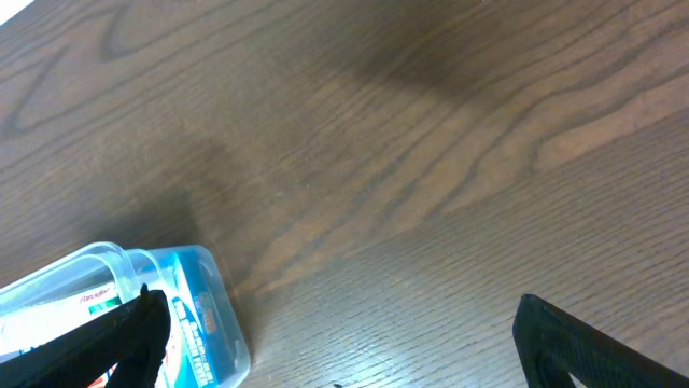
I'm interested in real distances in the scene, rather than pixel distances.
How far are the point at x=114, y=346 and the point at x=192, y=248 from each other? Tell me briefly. Close to 21.4 cm.
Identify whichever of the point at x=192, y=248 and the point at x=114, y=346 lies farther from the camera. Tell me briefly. Farther: the point at x=192, y=248
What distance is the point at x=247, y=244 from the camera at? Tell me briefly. About 27.8 cm.
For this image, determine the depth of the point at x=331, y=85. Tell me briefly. About 26.5 cm.
